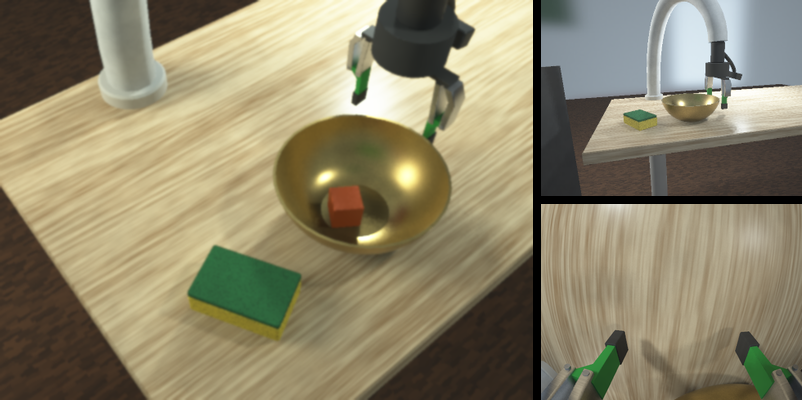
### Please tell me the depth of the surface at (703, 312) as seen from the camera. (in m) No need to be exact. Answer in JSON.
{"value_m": 0.12}

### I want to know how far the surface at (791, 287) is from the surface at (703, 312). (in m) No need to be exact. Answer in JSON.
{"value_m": 0.10}

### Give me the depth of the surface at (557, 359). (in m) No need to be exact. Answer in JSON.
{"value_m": 0.17}

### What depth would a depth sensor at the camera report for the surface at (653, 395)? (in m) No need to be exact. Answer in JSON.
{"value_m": 0.17}

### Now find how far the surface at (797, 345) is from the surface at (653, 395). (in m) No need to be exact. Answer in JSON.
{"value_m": 0.21}

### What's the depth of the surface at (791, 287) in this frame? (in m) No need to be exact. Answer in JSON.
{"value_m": 0.10}

